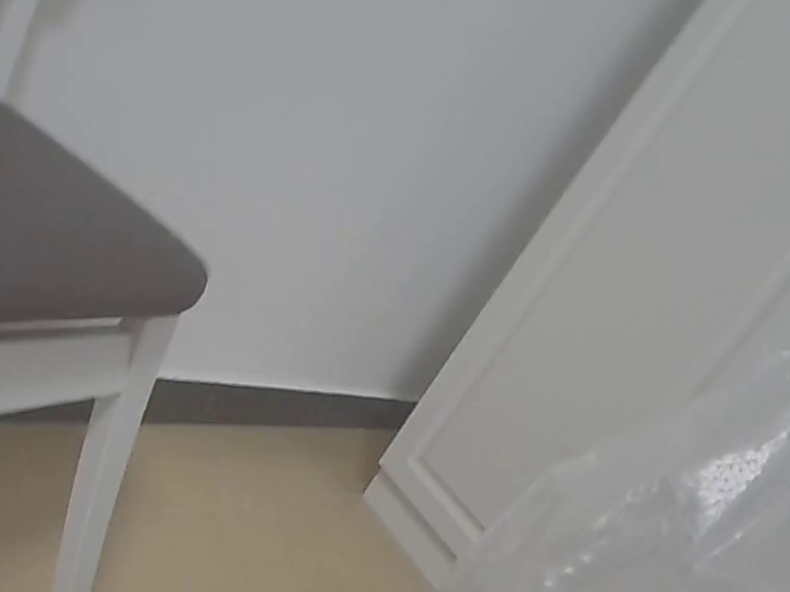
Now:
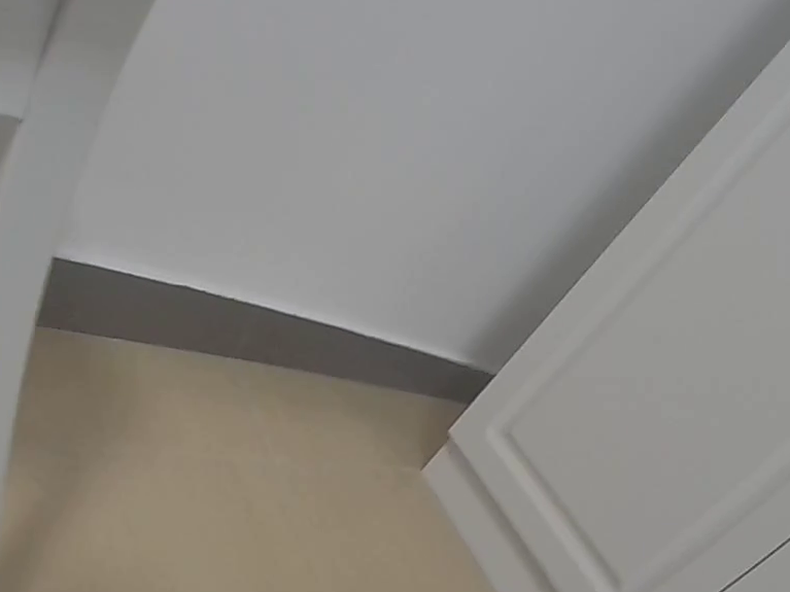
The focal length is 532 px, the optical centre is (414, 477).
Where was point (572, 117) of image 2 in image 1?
[453, 195]
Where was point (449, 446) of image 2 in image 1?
[381, 474]
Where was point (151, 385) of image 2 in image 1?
[144, 458]
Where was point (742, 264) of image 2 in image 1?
[584, 315]
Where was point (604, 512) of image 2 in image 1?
[501, 514]
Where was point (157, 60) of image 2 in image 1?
hidden
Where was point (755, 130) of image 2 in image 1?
[591, 202]
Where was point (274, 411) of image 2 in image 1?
[240, 464]
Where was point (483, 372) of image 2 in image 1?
[406, 402]
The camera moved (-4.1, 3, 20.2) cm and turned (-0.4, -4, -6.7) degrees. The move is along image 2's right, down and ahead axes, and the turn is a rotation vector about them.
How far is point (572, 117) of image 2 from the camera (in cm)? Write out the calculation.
Match in image 1: (453, 195)
Lens distortion: too large to triangulate
Depth ~ 67.1 cm
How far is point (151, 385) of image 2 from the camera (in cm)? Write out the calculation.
Match in image 1: (144, 458)
Lens distortion: too large to triangulate
Depth ~ 59.6 cm
